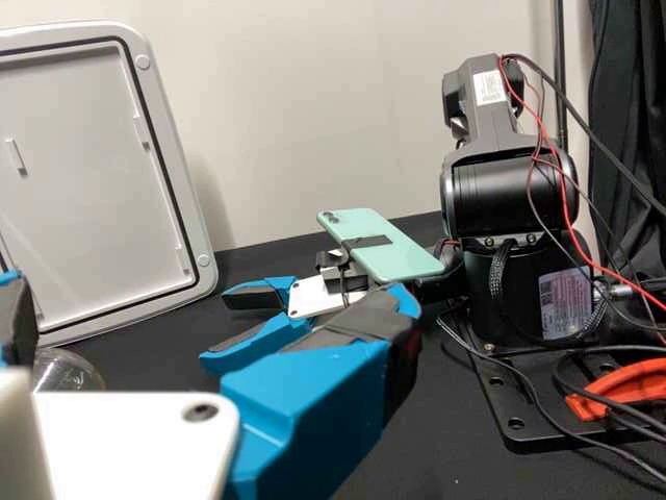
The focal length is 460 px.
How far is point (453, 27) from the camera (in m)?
0.699
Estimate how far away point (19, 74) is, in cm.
51.4
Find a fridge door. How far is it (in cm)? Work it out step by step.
Position in the image: (94, 176)
Edge pixels: (38, 25), (129, 323)
Size in pixels = sqrt((129 - 38)**2 + (323 - 25)**2) = 312 px
True size ~ 35.2 cm
Depth = focal length * true size / size in pixels = 460 * 35.2 / 312 = 51.9 cm
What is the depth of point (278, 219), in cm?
79.1
